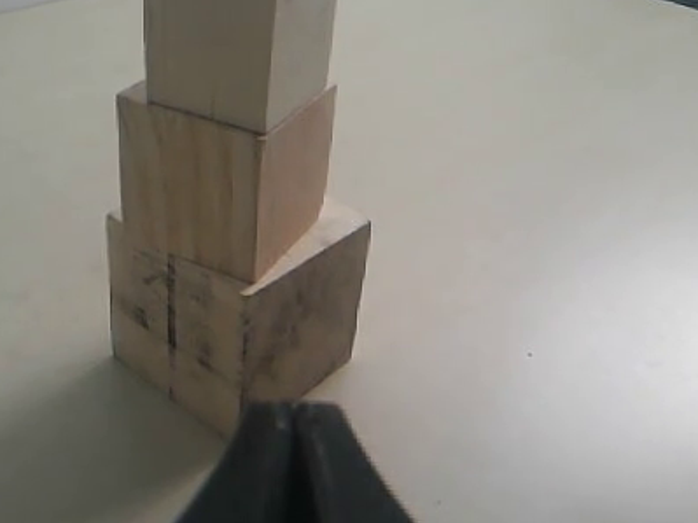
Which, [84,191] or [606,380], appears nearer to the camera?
[606,380]

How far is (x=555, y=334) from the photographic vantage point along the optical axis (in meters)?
0.45

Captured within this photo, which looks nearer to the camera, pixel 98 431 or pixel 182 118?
pixel 182 118

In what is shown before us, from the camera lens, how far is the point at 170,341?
1.181 feet

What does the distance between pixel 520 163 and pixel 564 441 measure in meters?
0.25

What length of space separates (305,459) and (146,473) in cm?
26.5

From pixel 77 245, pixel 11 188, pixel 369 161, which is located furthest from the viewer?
pixel 369 161

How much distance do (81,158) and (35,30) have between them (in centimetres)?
22.3

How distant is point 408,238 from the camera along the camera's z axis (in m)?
0.50

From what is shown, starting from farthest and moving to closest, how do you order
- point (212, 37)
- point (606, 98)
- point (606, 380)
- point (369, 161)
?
point (606, 98)
point (369, 161)
point (606, 380)
point (212, 37)

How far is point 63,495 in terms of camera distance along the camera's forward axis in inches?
13.05

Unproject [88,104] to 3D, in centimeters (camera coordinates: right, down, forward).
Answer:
(-18.6, -11.3, 60.4)

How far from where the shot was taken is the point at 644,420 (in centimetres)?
40.2

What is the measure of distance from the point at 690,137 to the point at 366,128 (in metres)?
0.24

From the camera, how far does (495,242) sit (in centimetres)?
50.9

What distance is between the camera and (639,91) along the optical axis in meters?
0.71

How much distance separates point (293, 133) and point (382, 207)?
227 millimetres

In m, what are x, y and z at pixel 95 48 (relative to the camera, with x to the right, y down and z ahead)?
(-0.206, -0.173, 0.685)

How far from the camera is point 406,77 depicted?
694mm

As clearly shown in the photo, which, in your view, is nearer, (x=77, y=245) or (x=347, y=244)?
(x=347, y=244)

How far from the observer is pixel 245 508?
87 mm

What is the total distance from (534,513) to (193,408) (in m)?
0.15

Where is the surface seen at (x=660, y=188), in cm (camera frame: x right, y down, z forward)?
(20.3, -4.9, 58.2)
